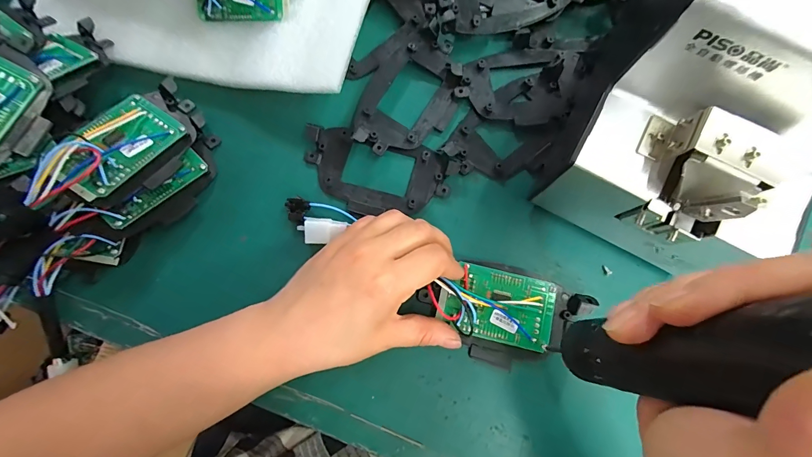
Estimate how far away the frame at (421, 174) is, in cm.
27.5
